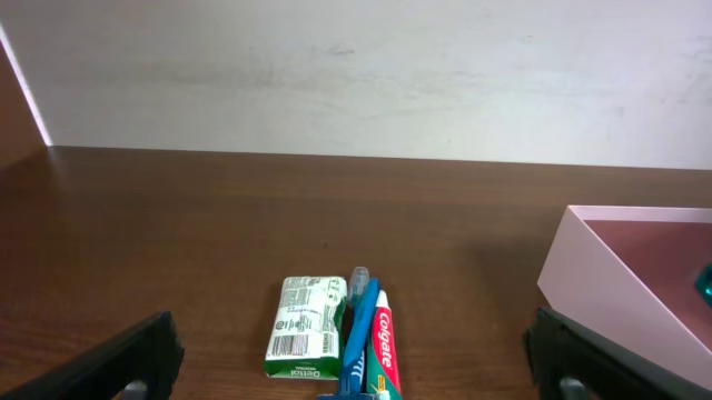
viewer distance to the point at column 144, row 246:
39.6 cm
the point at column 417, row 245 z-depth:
41.4 cm
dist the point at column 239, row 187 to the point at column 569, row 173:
52.7 cm
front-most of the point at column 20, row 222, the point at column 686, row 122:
the point at column 20, row 222
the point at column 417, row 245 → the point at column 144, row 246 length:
30.5 cm
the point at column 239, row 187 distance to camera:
52.2 cm
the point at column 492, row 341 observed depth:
29.9 cm
